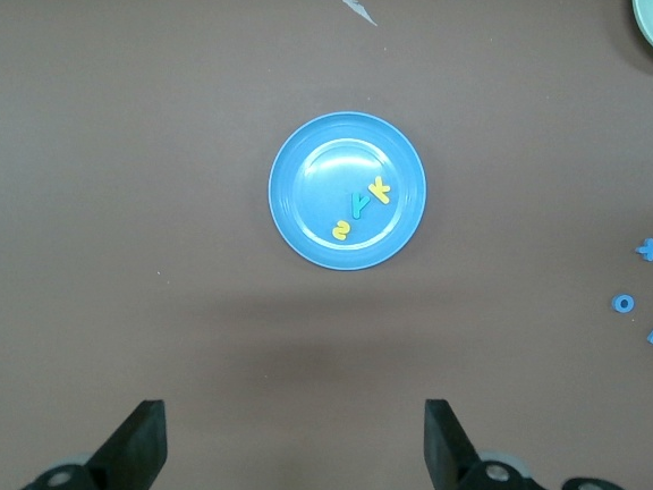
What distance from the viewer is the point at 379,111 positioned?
56.1 centimetres

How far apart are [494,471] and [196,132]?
54.2cm

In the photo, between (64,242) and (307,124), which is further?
(64,242)

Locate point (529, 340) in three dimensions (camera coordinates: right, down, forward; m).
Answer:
(0.275, 0.130, 0.593)

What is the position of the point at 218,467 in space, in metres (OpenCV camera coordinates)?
(-0.151, 0.312, 0.611)

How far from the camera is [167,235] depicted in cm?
57.8

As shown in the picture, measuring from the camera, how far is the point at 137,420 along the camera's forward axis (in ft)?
0.43

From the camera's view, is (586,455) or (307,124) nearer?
(307,124)

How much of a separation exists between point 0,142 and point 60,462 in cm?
44.3

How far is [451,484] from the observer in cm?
11.8

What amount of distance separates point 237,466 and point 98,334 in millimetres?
266

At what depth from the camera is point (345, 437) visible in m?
0.61

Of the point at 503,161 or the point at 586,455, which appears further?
the point at 586,455

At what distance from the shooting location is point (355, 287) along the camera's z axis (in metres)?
0.58

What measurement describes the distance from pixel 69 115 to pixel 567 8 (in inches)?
25.54

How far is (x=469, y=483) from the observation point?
0.10 meters

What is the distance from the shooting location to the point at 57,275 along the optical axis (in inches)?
22.96

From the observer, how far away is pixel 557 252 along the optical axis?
0.58m

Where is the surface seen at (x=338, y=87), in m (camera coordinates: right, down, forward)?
(0.015, -0.200, 0.558)

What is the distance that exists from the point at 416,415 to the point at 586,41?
536mm

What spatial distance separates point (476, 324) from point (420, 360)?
90 millimetres
